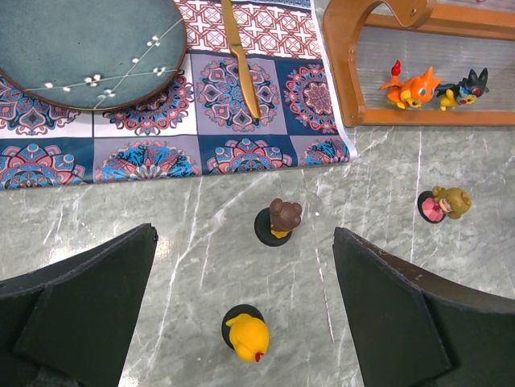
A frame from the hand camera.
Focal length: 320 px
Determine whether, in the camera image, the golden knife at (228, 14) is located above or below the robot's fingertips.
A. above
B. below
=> A
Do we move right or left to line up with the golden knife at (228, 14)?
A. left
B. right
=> A
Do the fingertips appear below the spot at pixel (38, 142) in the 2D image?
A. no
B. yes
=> B
